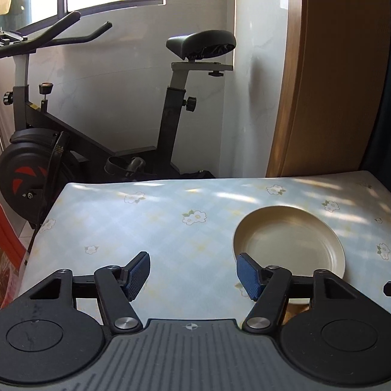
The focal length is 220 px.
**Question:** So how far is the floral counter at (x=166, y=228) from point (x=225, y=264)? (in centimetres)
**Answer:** Roughly 12.3cm.

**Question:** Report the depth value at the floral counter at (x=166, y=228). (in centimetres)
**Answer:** Roughly 39.4cm.

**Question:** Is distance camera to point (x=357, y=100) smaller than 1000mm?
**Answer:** Yes.

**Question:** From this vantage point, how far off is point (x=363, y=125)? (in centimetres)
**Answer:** Roughly 48.8cm.

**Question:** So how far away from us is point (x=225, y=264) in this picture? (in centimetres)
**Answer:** Roughly 33.7cm.

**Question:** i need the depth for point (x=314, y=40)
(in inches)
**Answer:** Roughly 13.4in.

